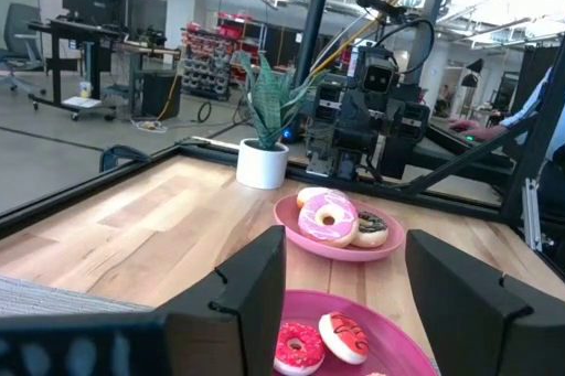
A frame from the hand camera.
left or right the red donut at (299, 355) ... Left.
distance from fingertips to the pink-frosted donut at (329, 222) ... 36.3 centimeters.
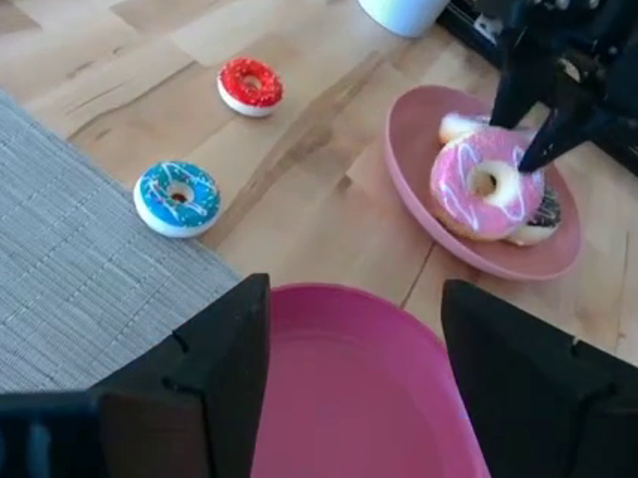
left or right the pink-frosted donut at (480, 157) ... Right.
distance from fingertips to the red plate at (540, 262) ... 32.1 centimeters.
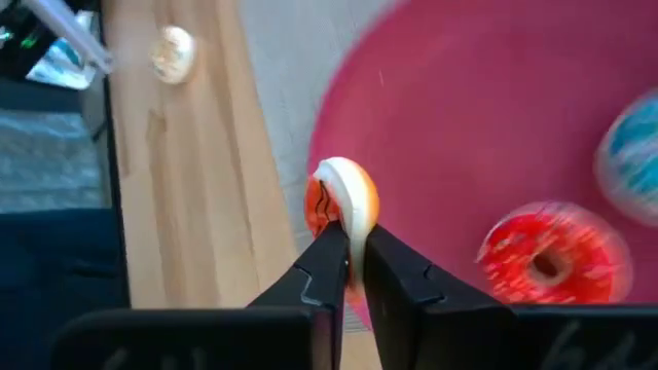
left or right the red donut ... Right.
